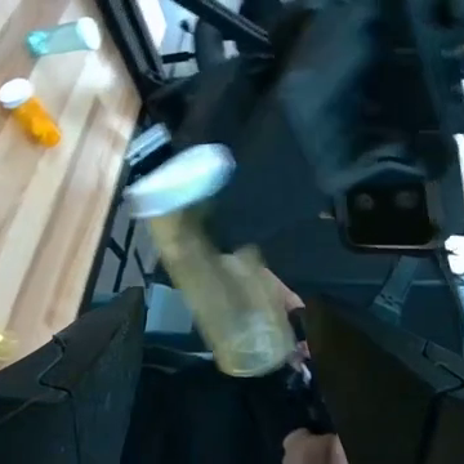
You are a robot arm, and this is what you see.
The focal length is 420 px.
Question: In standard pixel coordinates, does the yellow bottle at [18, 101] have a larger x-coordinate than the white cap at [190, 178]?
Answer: No

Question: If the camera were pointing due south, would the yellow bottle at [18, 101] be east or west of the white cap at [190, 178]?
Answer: East

